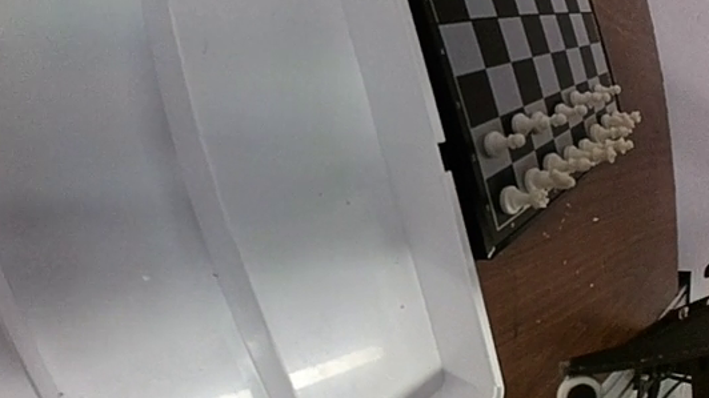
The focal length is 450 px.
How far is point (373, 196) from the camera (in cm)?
22.2
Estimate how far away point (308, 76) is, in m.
0.196
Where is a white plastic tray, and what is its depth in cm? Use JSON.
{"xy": [221, 252], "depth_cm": 16.7}
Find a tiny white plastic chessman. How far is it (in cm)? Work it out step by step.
Location: (497, 144)
Opposite edges: (484, 144), (524, 144)
Size in pixels = 524 − 484 = 40 px
Actual size ≈ 2.4 cm
Depth = focal length × actual size / size in pixels = 450 × 2.4 / 40 = 27.0 cm
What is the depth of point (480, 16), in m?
0.268
